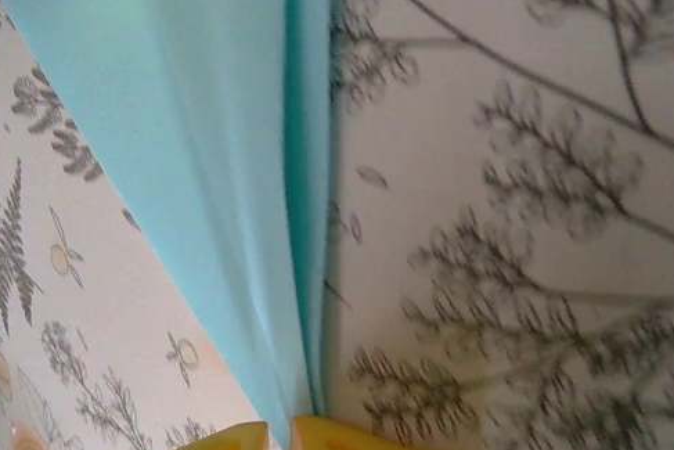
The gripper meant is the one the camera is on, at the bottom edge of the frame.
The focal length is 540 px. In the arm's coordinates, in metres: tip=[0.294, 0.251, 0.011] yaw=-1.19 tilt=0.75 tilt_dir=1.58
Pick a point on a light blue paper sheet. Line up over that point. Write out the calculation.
Light blue paper sheet: pixel (173, 22)
Going straight down, the gripper lands at: (295, 439)
Error right in the image ≈ -0.022 m
Error up in the image ≈ 0.071 m
Image right, in the arm's axes = (cos(yaw), sin(yaw)) = (cos(-1.19), sin(-1.19)) = (0.372, -0.928)
Image up, in the arm's axes = (-sin(yaw), cos(yaw)) = (0.928, 0.372)
Move = error right * image right + error up * image up = -0.022 * (0.372, -0.928) + 0.071 * (0.928, 0.372) = (0.058, 0.047) m
Goal = tip + move = (0.294, 0.251) + (0.058, 0.047) = (0.352, 0.298) m
Distance to move = sqrt(0.058^2 + 0.047^2) = 0.075 m
Lined up to begin with (within 0.02 m)? 0.075 >= 0.02, so no
